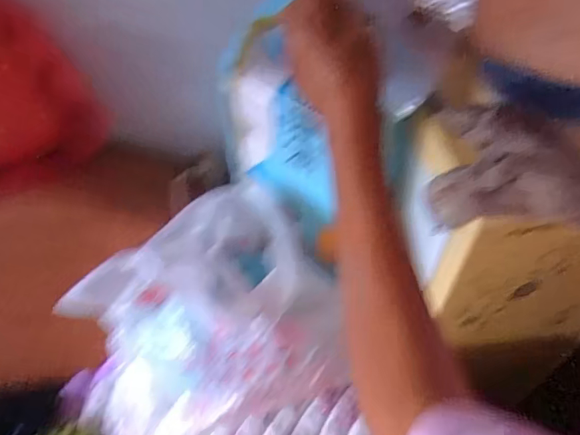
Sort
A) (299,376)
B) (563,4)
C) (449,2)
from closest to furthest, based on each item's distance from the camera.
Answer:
(563,4) < (449,2) < (299,376)

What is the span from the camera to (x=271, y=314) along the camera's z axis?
54.8 cm

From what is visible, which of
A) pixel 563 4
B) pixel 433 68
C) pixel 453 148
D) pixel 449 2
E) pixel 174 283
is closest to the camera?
pixel 563 4

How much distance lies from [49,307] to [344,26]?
1.981 ft

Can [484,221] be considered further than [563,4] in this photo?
Yes

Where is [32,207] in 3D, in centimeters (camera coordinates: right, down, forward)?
(-32.2, -1.3, 64.3)

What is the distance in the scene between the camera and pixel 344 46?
0.33 metres

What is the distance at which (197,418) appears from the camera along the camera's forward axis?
0.60 m

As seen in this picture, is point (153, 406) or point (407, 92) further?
point (153, 406)

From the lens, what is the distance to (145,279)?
1.718 feet

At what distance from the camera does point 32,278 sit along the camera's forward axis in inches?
27.60

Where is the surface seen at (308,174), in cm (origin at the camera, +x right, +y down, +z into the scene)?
(2.2, -4.8, 56.1)

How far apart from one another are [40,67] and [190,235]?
244 mm

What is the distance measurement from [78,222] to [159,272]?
216mm

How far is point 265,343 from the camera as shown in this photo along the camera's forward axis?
54.9 centimetres

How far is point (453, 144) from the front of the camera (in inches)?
18.61

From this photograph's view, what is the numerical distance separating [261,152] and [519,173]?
29.2 centimetres

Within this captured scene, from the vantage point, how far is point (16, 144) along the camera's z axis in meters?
0.59

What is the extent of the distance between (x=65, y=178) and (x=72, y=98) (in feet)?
0.33

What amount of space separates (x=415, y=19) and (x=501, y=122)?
14.1 centimetres

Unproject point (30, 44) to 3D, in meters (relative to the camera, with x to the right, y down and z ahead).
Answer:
(-0.275, -0.184, 0.545)

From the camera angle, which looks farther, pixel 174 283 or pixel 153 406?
pixel 153 406

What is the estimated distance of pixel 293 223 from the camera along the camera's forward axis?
1.986 ft
